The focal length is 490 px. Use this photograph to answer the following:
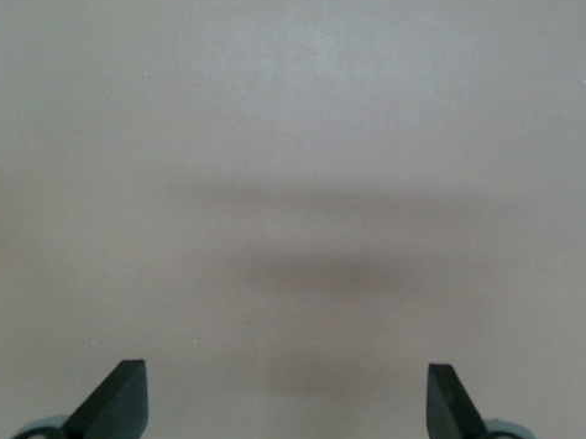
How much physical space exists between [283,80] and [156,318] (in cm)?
32.7

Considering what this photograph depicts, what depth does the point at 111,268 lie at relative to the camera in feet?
2.006

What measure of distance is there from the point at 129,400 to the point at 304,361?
513 millimetres

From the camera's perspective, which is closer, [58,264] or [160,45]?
[160,45]

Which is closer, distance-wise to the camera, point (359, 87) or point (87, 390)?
point (359, 87)

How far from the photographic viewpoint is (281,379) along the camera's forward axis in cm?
63.3

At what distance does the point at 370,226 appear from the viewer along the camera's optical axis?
58.1 centimetres

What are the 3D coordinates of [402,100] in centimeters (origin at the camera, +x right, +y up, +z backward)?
(12.3, 13.4, -53.9)

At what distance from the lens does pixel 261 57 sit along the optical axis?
0.537 metres

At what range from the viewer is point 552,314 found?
0.592 meters

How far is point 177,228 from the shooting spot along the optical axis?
1.948ft

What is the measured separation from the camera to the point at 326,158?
56.2 cm

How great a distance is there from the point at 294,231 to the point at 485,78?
10.98 inches

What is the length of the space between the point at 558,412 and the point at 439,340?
0.185 meters

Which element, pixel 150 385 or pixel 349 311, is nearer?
pixel 349 311

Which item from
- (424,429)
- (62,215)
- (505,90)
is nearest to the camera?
(505,90)

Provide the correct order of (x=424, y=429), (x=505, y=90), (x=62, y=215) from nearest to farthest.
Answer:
(x=505, y=90) → (x=62, y=215) → (x=424, y=429)

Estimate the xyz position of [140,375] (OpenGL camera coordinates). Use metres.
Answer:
(-0.041, -0.042, -0.139)

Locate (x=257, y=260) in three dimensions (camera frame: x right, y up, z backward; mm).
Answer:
(-42, -49, -598)

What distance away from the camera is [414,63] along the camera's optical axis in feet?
1.736

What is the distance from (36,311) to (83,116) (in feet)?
0.812

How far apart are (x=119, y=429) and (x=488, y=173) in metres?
0.515

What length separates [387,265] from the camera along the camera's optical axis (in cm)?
59.2
